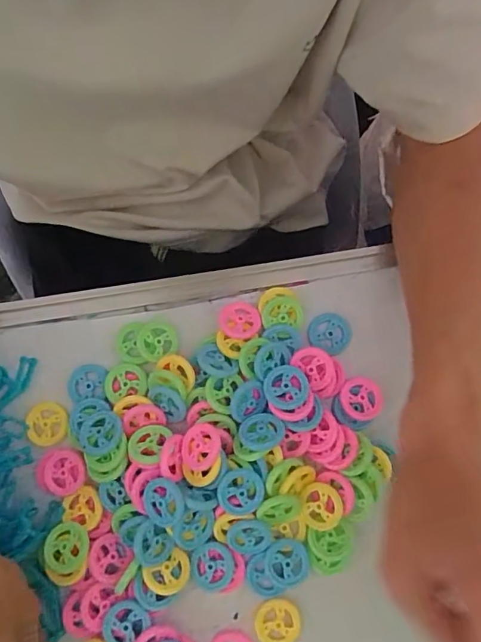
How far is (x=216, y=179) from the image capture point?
0.42m

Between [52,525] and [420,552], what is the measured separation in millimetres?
233

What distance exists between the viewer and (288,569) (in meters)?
0.31

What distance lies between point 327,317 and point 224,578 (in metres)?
0.19

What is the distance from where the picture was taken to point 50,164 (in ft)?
1.04

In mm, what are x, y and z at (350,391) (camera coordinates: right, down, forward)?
(76, 49, 328)

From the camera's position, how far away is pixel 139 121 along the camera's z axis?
1.033 feet

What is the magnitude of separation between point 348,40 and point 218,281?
20.4 cm

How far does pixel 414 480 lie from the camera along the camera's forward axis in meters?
0.23

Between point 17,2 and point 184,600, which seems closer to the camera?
point 17,2

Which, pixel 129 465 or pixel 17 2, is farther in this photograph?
pixel 129 465

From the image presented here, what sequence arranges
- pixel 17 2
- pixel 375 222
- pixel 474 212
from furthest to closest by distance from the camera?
1. pixel 375 222
2. pixel 474 212
3. pixel 17 2

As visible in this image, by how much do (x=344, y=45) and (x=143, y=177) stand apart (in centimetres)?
17.4

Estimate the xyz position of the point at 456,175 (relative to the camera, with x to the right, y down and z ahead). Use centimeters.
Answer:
(13.7, -9.2, 30.1)

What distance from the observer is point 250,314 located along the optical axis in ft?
1.12

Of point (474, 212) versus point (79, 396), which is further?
point (79, 396)

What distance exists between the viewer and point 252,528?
12.16 inches

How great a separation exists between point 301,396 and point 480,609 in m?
0.15

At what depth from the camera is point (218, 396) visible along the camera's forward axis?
0.32 meters

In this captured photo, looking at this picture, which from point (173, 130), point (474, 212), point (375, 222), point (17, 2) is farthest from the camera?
point (375, 222)

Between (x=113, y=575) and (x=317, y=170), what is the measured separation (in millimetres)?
379

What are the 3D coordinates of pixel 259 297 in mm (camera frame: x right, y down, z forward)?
(14, -17, 345)

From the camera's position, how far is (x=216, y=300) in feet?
1.14
